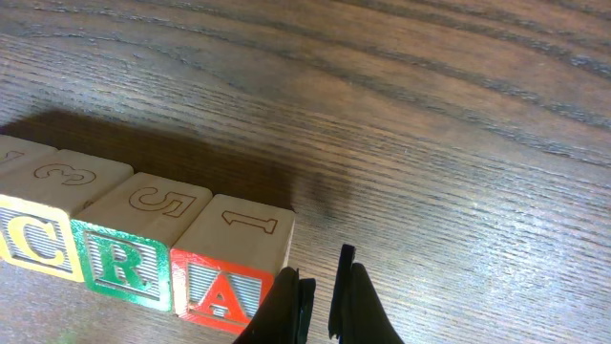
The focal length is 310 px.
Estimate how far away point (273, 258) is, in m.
0.088
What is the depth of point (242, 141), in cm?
10.0
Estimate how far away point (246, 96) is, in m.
0.093
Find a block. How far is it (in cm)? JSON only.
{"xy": [128, 228], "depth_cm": 8.7}
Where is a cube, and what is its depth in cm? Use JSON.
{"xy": [52, 187], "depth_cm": 9.4}
